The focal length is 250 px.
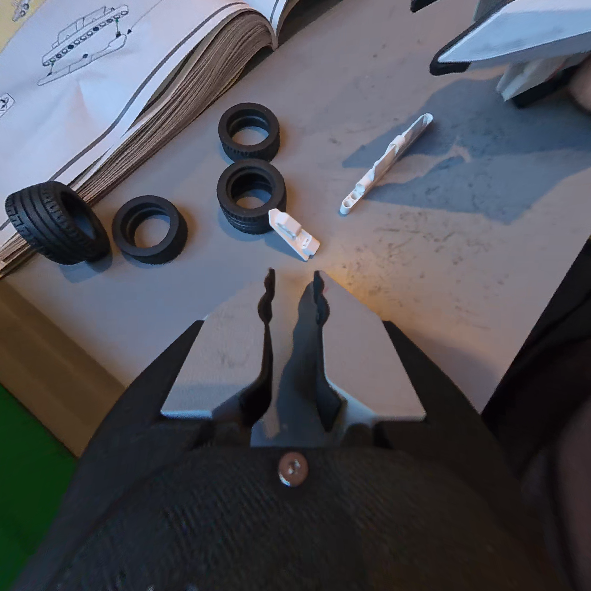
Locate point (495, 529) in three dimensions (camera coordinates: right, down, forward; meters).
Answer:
(0.035, 0.041, 0.044)

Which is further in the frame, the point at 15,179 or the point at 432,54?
the point at 432,54

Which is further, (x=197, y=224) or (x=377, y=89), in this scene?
(x=377, y=89)

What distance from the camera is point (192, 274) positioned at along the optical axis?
16.4 centimetres

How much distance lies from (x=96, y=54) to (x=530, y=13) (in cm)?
23.6

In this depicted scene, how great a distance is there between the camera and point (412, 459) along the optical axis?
52 millimetres

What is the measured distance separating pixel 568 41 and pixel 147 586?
0.681 ft

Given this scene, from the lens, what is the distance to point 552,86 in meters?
0.180

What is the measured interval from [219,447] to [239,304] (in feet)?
0.189

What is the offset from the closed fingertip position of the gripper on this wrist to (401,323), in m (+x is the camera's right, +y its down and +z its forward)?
(0.069, 0.033, 0.008)

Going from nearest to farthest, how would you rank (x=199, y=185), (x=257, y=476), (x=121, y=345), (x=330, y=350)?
(x=257, y=476)
(x=330, y=350)
(x=121, y=345)
(x=199, y=185)

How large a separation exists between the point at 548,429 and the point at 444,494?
0.233 metres

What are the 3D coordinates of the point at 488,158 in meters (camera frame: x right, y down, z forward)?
(0.146, -0.104, 0.188)

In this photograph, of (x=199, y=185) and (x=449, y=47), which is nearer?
(x=449, y=47)

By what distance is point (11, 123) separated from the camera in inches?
6.25

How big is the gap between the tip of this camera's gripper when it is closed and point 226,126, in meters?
0.115

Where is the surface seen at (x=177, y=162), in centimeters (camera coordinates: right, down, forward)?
(-8.6, -9.7, 18.2)

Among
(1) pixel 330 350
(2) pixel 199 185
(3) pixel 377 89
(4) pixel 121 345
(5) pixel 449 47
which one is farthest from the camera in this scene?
(3) pixel 377 89

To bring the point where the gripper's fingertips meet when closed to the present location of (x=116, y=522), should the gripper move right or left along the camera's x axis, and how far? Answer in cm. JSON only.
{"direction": "left", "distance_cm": 3.1}

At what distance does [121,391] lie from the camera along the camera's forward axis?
0.147 m

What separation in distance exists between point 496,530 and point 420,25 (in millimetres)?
333

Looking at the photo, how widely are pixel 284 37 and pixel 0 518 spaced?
338mm

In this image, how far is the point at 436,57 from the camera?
111 millimetres

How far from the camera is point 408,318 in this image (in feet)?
0.528

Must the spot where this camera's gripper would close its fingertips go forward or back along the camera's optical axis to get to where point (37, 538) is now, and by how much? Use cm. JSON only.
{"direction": "back", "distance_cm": 5.7}

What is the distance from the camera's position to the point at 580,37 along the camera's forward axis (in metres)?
0.099

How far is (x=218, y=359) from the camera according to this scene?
0.258 feet
